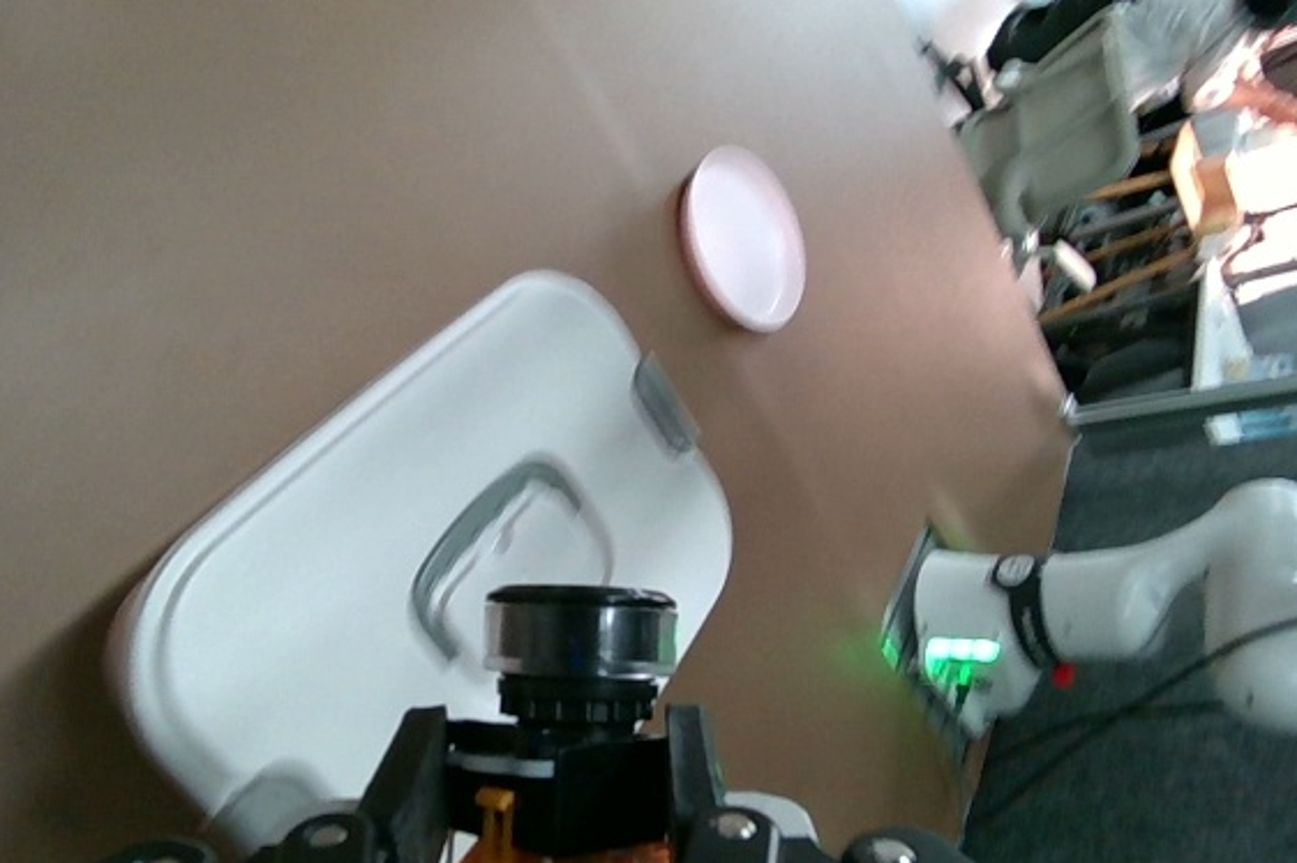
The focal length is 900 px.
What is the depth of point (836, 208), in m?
1.10
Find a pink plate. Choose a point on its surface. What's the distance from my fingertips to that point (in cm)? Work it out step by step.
Where the fingertips would meet: at (556, 756), depth ≈ 16.4 cm
Pink plate: at (739, 224), depth ≈ 92.5 cm
Ahead = object depth − fingertip depth = 92.5 − 16.4 = 76.1 cm
Right of the fingertips ≈ 14.2 cm
Down from the fingertips ≈ -26.2 cm
Straight-line distance = √(ahead² + right² + down²) = √(76.1² + 14.2² + (-26.2)²) = 81.7 cm
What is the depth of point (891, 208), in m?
1.21
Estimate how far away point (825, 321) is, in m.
1.03
